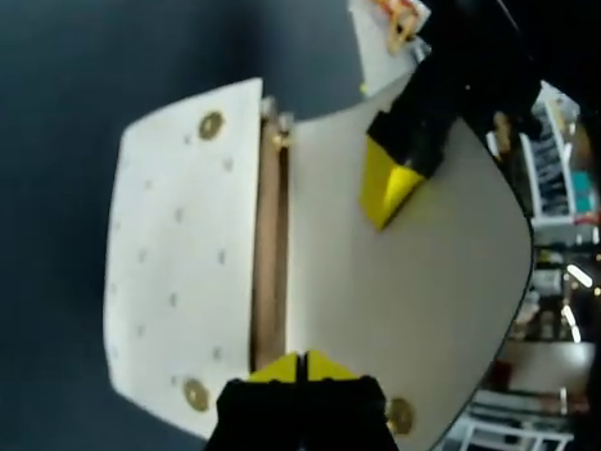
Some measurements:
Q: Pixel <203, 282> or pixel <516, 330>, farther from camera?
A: pixel <516, 330>
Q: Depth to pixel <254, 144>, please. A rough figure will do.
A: 0.13 metres
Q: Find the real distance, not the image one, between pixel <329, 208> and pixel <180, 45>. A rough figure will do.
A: 0.28 metres
